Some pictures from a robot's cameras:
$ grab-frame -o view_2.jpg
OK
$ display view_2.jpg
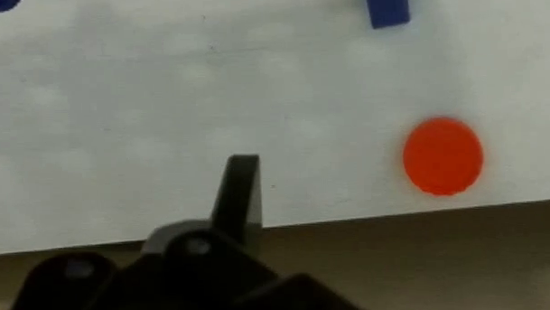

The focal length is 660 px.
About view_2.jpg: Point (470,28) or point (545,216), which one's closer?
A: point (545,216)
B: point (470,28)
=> B
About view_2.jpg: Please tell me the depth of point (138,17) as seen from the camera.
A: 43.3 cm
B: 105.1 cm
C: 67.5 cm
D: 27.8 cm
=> D
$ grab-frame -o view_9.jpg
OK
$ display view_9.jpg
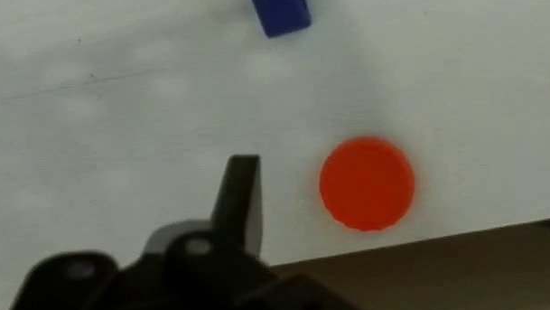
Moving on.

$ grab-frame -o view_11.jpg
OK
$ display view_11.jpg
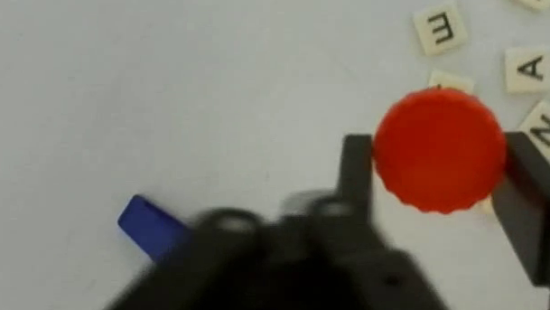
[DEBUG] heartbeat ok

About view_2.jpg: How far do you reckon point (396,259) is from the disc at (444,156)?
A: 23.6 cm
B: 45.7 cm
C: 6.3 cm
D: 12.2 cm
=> D
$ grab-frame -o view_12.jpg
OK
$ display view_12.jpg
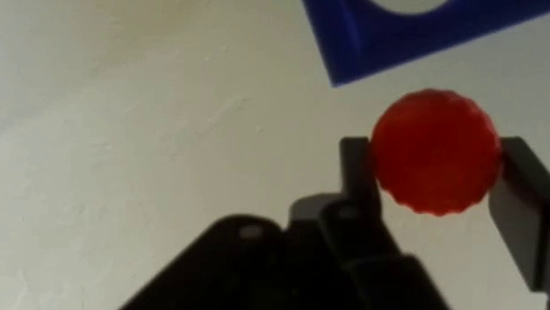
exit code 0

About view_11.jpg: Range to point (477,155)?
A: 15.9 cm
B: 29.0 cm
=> A
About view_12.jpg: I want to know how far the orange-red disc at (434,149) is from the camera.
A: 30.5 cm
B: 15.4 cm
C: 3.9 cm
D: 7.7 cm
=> B
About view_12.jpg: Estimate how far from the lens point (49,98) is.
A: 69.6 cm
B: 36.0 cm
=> B
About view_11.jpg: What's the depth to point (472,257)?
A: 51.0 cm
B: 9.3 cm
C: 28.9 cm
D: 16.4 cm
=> C
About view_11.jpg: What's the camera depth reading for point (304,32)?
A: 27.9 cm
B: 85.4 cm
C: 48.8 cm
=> A
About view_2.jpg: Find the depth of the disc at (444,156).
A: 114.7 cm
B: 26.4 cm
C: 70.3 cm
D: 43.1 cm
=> B
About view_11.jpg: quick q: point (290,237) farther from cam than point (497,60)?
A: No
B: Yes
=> A
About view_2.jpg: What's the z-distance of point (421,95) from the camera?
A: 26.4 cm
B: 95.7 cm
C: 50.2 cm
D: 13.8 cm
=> A
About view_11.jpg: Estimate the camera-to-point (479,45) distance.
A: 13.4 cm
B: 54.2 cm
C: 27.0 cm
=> C
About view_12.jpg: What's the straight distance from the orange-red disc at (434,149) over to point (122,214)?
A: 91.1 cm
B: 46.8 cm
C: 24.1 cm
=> C
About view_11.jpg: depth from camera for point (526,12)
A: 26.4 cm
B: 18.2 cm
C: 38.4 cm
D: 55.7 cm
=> A
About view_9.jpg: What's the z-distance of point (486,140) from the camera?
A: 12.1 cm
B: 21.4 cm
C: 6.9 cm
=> B
